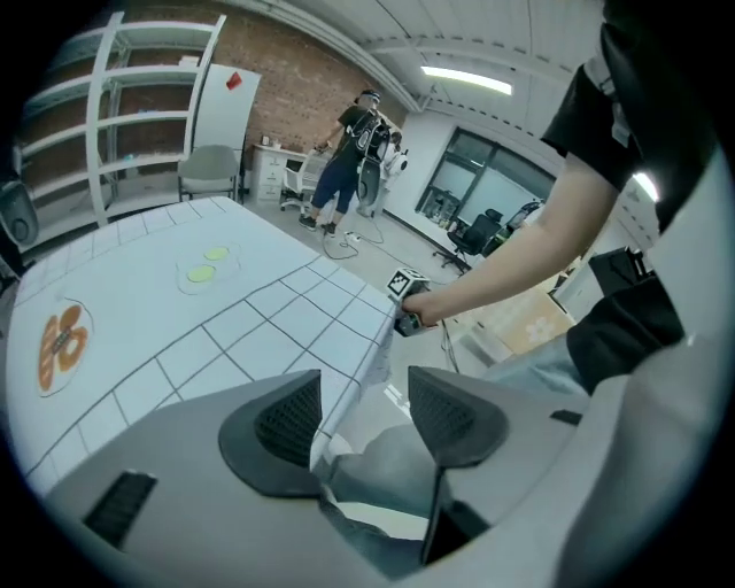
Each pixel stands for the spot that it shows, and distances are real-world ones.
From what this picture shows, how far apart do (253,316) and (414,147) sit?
4582 millimetres

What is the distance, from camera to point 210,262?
0.235 metres

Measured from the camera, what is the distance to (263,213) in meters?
1.831

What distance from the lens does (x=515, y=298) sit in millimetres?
776

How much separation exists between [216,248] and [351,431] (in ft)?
2.896

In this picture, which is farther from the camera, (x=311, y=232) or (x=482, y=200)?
(x=482, y=200)

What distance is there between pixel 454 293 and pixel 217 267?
0.435m

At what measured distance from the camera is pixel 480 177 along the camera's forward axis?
2.775 m

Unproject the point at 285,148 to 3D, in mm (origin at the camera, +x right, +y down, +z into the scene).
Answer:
(-1167, -2118, 2060)

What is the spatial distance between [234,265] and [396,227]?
11.342 ft

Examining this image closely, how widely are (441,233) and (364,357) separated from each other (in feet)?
12.782

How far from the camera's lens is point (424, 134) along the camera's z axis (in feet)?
9.645

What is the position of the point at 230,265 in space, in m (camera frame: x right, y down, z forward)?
(-0.223, -0.038, 0.249)

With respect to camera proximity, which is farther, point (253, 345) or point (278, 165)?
point (278, 165)

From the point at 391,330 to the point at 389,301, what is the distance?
0.055 meters

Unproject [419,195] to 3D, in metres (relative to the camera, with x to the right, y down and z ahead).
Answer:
(1.285, -2.083, 3.505)

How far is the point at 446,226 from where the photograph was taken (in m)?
3.437

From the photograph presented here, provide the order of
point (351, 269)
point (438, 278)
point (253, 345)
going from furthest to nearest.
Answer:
point (438, 278) → point (351, 269) → point (253, 345)

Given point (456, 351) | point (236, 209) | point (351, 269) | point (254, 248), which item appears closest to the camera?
point (254, 248)

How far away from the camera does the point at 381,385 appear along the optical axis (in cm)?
89.7

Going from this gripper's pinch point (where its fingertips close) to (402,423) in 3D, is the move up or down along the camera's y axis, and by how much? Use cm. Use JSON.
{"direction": "down", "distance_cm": 65.9}

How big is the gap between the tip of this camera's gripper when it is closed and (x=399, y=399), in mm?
962

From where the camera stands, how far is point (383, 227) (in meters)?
3.012

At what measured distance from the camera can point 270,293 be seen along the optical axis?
0.243 metres

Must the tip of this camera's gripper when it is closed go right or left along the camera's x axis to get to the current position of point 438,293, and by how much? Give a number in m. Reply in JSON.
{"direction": "right", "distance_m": 0.152}

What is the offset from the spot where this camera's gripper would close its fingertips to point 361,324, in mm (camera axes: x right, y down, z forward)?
(-10, 2, 151)
